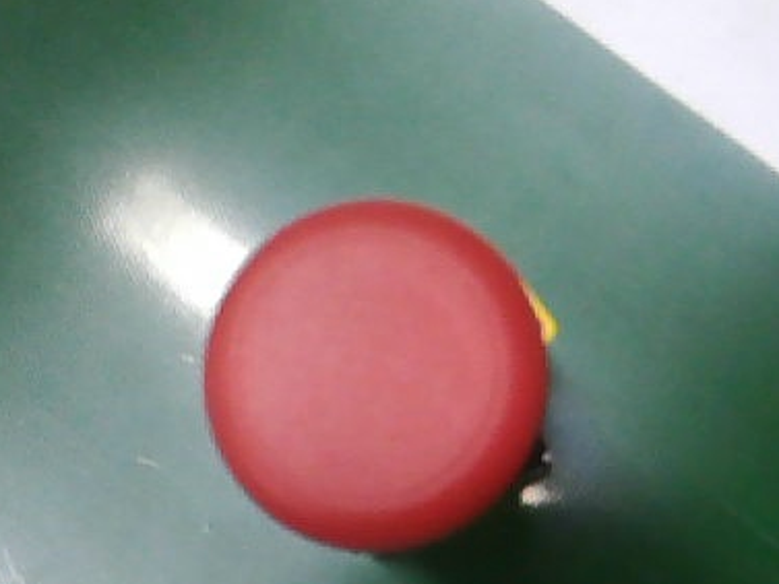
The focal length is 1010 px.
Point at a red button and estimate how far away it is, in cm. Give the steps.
Position in the image: (379, 376)
Edges: (300, 531), (455, 221)
Span in the image = sqrt((455 - 300)**2 + (531 - 221)**2) = 347 px
Physical span ~ 3.5 cm
Depth = focal length * physical span / span in the image = 1010 * 3.5 / 347 = 10.2 cm
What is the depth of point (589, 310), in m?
0.18
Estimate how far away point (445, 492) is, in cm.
10.0
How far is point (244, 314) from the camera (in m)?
0.10
